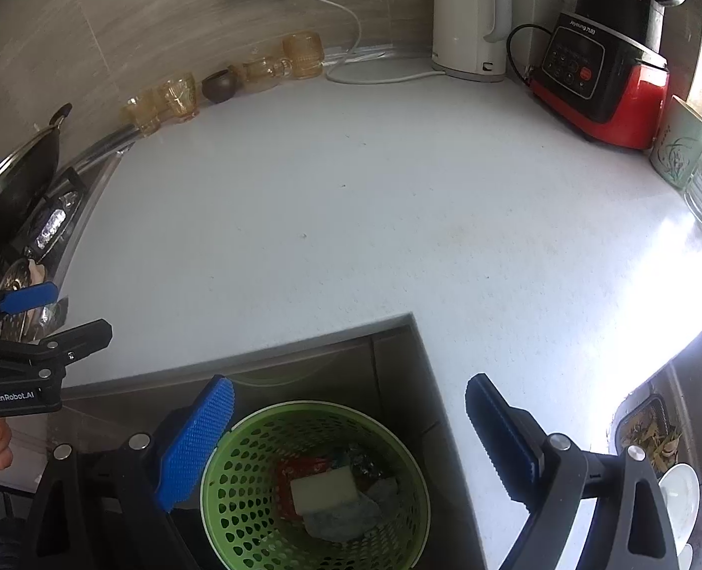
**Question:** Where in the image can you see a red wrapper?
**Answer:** (287, 473)

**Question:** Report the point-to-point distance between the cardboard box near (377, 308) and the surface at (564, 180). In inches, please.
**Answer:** cardboard box not visible

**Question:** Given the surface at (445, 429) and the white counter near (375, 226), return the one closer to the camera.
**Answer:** the surface at (445, 429)

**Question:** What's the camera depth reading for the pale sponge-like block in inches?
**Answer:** about 15.4 inches

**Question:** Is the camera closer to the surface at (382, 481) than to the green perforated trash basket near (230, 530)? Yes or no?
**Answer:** no

